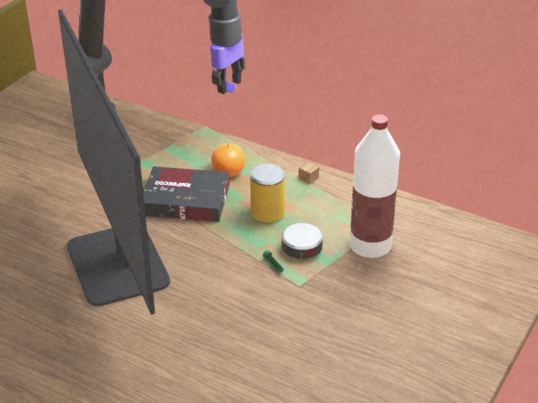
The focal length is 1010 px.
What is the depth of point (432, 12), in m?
4.805
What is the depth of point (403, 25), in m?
4.697
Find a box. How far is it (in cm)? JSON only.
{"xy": [186, 193], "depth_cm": 220.1}
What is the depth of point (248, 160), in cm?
236.4
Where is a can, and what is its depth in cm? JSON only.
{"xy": [267, 193], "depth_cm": 212.3}
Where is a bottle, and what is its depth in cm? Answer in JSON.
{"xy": [374, 191], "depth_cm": 198.3}
